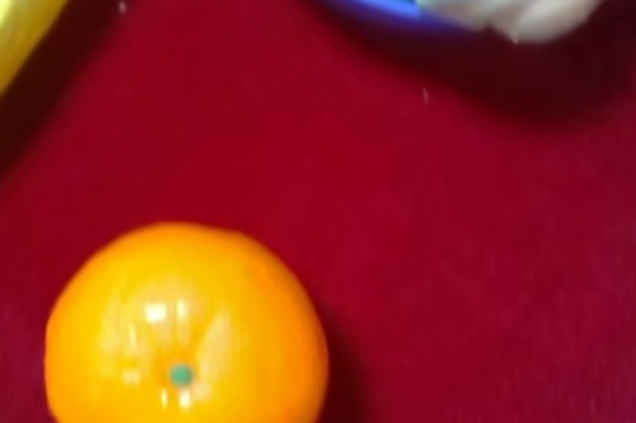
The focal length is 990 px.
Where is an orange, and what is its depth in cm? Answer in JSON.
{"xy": [189, 347], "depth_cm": 23.8}
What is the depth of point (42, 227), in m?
0.30
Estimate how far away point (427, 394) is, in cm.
31.3
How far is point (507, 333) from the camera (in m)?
0.31
